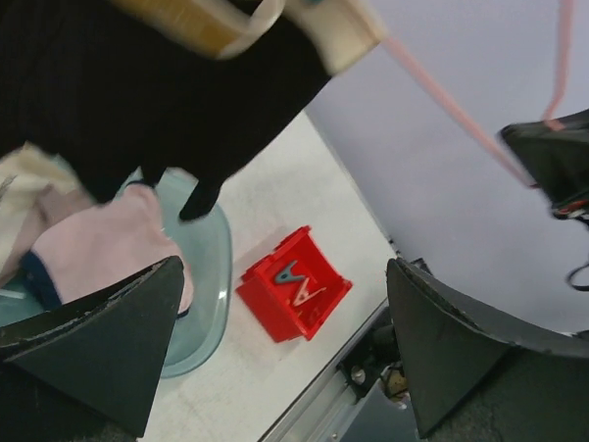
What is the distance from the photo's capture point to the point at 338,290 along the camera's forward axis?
60.1 centimetres

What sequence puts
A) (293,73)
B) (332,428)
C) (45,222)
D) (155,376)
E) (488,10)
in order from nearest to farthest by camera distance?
(155,376) → (293,73) → (45,222) → (332,428) → (488,10)

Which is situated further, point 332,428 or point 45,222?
point 332,428

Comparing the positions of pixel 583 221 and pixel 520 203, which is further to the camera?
pixel 520 203

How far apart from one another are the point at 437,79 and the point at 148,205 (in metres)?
0.614

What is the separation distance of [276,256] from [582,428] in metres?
0.495

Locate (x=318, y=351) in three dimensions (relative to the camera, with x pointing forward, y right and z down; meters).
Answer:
(0.612, 0.038, 0.207)

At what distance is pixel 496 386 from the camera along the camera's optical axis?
0.067m

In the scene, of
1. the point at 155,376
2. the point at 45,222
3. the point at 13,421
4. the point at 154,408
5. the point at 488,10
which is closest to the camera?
the point at 13,421

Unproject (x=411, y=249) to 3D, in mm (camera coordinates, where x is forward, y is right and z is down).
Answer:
(920, 280, 68)

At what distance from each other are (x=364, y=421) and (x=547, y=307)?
467 mm

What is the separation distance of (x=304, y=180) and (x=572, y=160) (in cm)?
52.3

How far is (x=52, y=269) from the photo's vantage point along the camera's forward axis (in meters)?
0.370

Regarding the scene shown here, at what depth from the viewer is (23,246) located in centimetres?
36.5

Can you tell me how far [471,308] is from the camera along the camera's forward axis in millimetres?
93

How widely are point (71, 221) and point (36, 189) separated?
55 millimetres

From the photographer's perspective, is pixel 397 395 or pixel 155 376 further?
pixel 397 395

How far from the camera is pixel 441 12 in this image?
726 mm

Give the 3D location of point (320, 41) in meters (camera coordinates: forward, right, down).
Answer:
(0.221, 0.015, -0.103)

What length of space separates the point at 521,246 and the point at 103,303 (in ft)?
2.781

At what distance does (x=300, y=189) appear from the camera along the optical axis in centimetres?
76.1

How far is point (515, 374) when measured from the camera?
62 mm

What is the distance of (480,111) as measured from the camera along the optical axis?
2.430 feet
